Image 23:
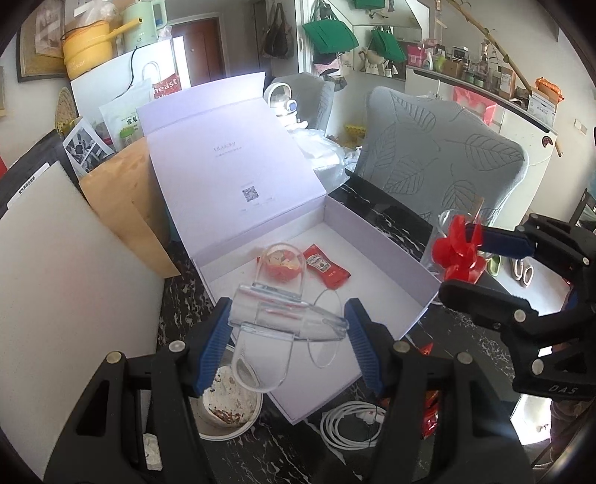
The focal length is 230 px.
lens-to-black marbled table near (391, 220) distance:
15.3 inches
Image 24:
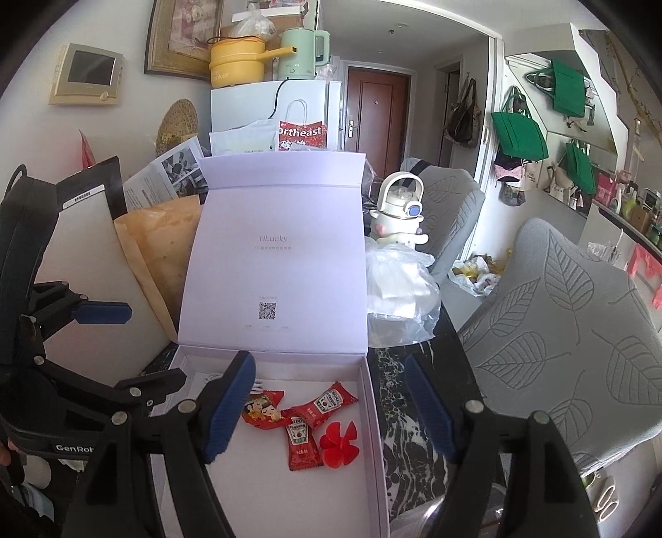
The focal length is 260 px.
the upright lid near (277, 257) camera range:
11.7 inches
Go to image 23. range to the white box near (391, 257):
11.1 inches
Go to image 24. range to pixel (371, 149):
136.4 inches
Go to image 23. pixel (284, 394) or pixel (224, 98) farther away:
pixel (224, 98)
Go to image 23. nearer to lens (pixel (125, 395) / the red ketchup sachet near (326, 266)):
pixel (125, 395)
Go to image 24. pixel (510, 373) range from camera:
13.2 inches
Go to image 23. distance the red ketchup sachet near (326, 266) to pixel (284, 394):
6.9 inches
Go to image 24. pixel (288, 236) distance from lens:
12.1 inches
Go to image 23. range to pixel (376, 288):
11.4 inches
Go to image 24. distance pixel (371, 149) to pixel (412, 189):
142.3 inches
